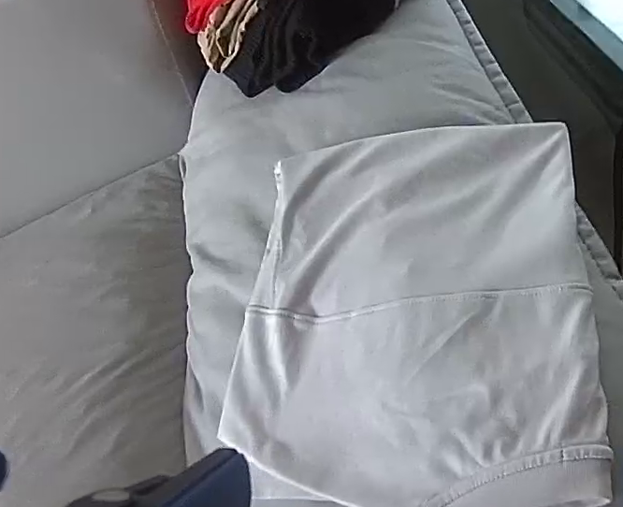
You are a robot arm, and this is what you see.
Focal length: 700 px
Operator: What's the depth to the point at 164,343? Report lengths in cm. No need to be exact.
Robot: Close to 57 cm.
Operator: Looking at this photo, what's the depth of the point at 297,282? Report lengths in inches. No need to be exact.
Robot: 17 in from the camera.
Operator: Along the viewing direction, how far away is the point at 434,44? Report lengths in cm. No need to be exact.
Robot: Looks like 59 cm.
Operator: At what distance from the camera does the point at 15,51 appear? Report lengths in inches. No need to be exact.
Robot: Its depth is about 29 in.
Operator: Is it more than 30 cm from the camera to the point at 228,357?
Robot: yes
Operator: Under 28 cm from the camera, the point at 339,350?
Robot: no
